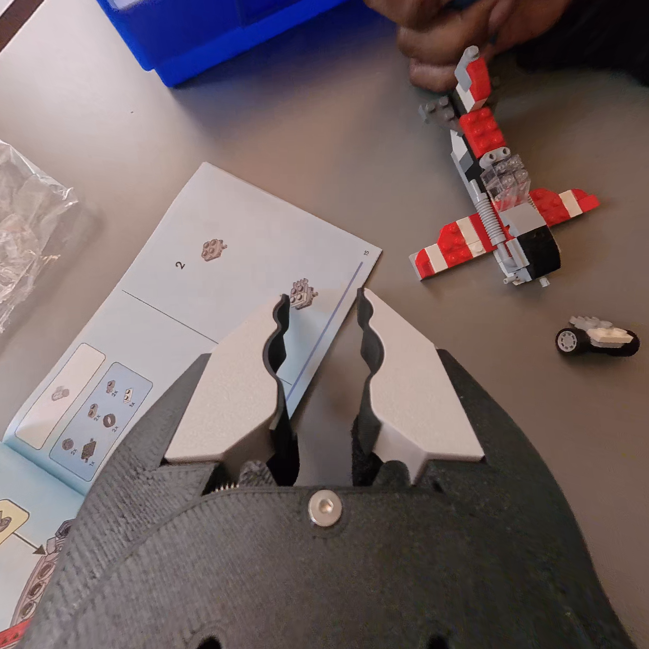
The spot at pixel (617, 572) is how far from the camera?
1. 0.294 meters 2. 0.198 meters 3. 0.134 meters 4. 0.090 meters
3
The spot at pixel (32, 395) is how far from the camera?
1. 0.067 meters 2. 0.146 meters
2
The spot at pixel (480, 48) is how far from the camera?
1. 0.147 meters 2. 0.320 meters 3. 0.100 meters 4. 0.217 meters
1
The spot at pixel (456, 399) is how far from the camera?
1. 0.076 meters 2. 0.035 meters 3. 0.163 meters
1
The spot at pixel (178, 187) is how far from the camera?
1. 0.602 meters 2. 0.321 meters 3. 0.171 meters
3
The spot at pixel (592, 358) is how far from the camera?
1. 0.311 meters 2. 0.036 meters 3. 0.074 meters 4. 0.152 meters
4
